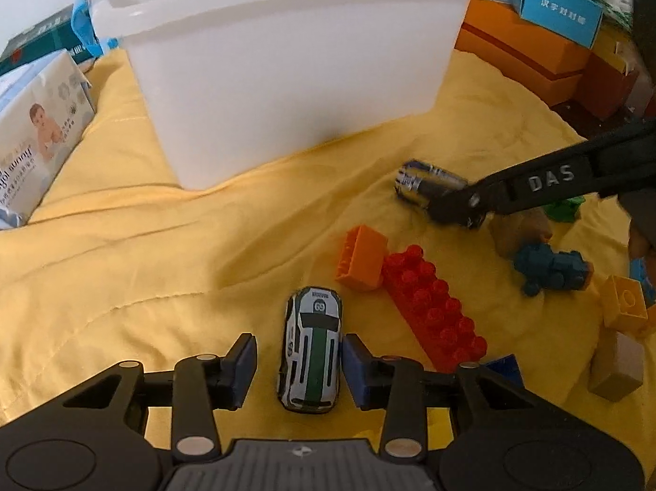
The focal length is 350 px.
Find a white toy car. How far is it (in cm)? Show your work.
Position in the image: (311, 350)
Endpoints: (306, 413), (318, 287)
Size in the image = sqrt((318 - 306)^2 + (413 - 287)^2) = 127 px
Actual size: about 5.9 cm
Distance from the camera = focal length * actual size / size in the image = 350 * 5.9 / 127 = 16.3 cm
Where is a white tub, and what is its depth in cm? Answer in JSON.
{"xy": [280, 69], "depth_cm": 18.4}
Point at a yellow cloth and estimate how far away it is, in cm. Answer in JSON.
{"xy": [110, 267], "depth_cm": 19.8}
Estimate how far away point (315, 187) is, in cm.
23.2
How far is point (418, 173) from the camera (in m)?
0.216
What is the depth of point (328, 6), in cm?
15.5
